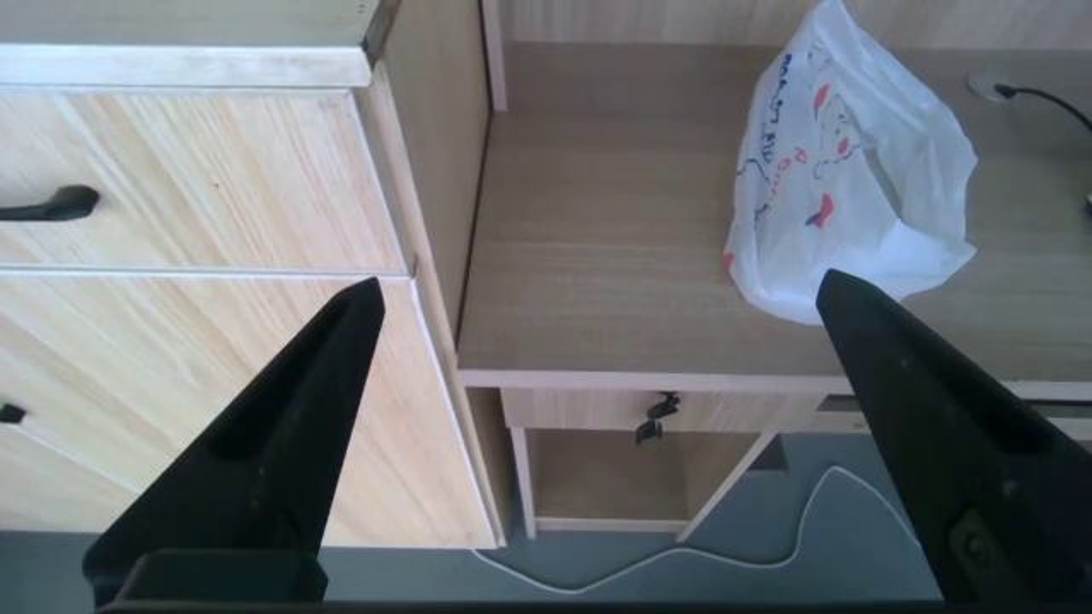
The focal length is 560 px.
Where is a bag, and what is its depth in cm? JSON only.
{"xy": [853, 162], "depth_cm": 38.9}
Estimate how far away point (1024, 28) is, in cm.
69.0
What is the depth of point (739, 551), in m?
1.057
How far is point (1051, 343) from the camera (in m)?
0.468
